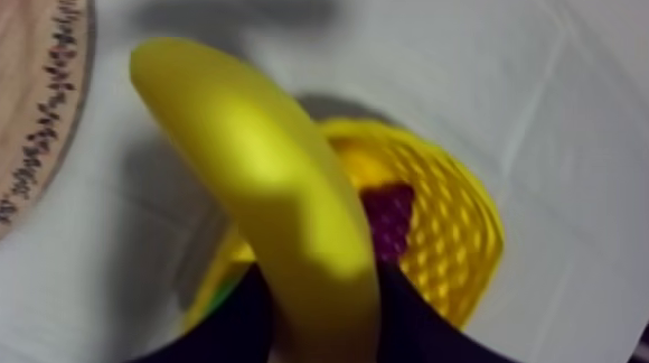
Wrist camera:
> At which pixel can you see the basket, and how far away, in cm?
(460, 224), 31.3 centimeters
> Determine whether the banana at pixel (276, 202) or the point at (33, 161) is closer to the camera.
The banana at pixel (276, 202), it seems.
